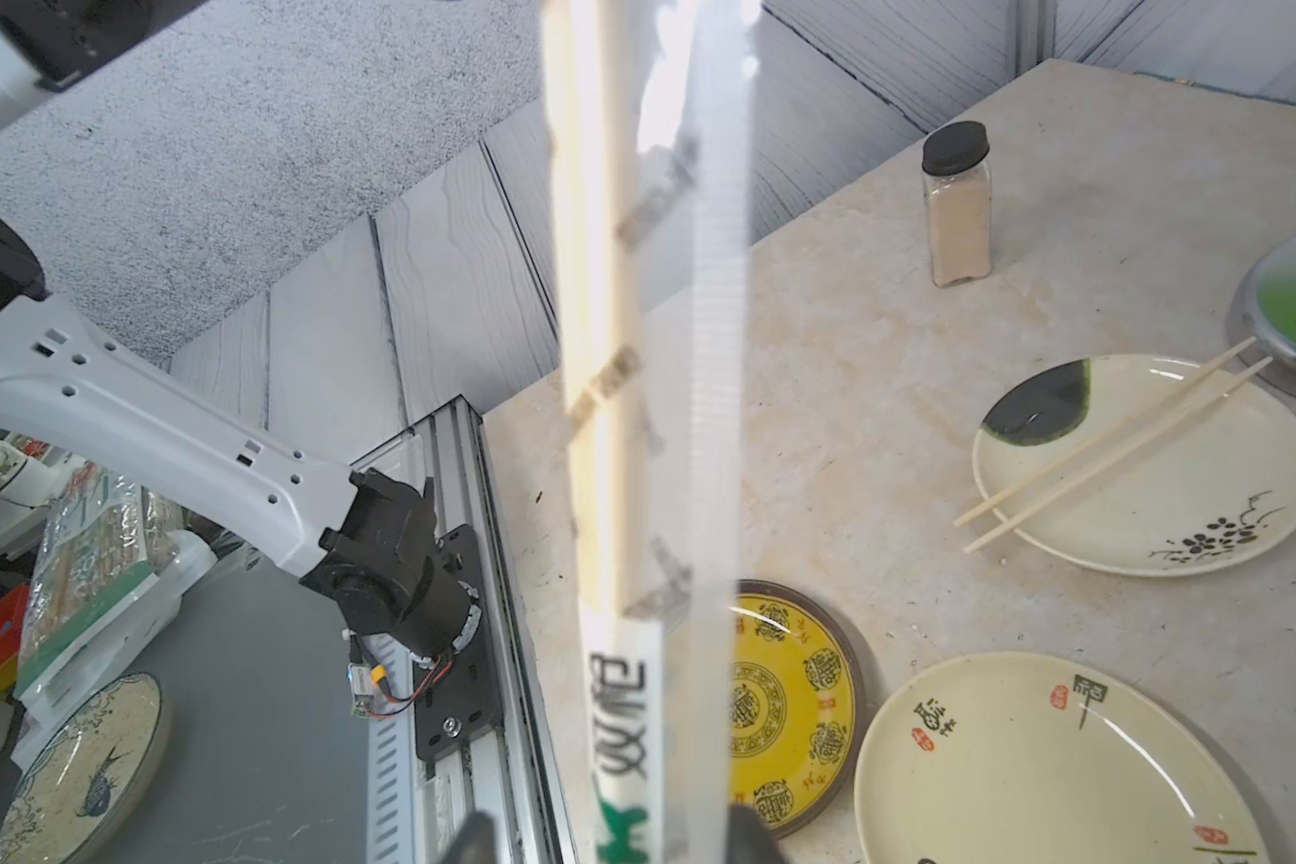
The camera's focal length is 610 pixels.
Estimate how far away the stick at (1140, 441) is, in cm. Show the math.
True span ≈ 19.4 cm
Opposite edges: (964, 551), (1270, 362)
Span in pixels = √((1270 − 964)² + (551 − 362)²) = 360 px
Depth = focal length × true span / span in pixels = 610 × 19.4 / 360 = 32.9 cm
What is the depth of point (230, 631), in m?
0.629
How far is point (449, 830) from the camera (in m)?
0.401
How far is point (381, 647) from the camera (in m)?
0.517
